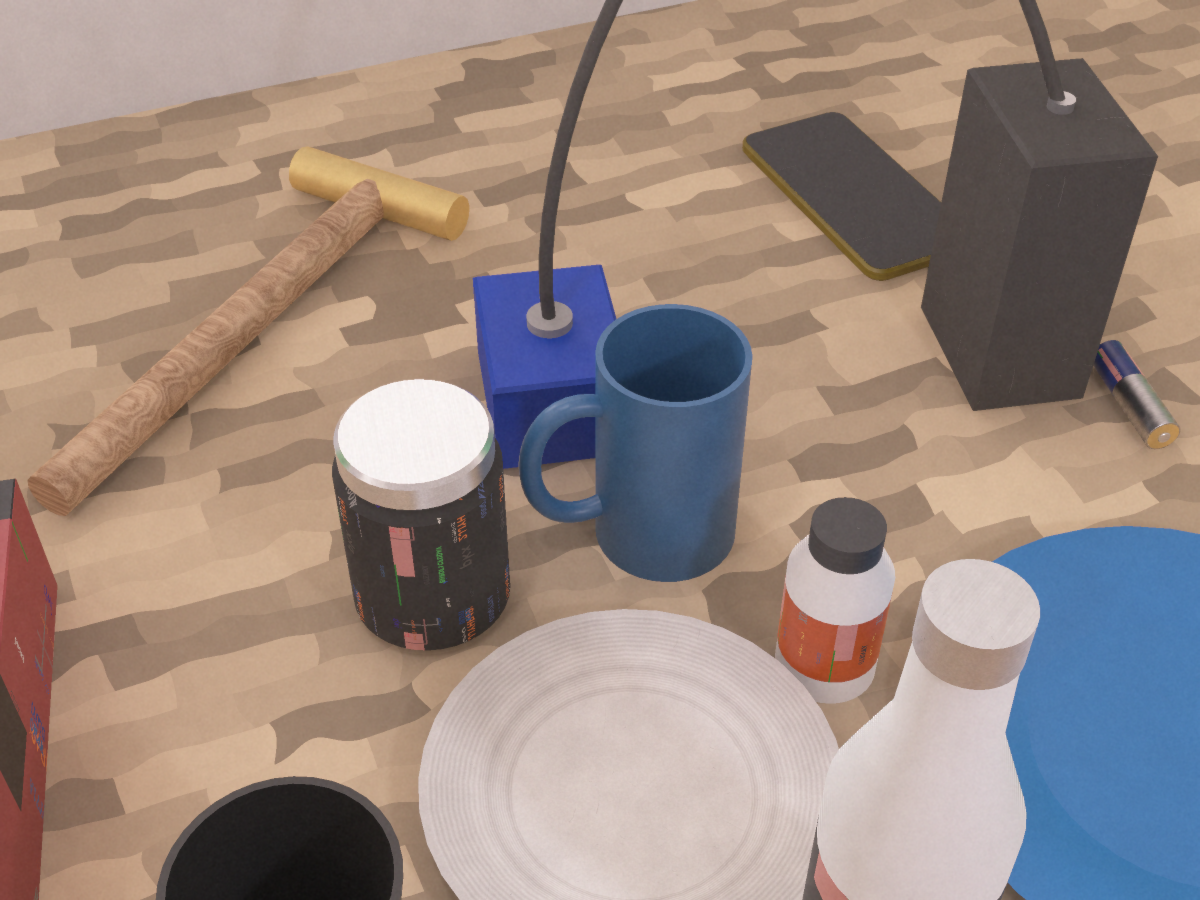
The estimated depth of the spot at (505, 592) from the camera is 26 inches.
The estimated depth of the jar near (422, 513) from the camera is 24 inches.
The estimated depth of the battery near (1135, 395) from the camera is 30 inches.
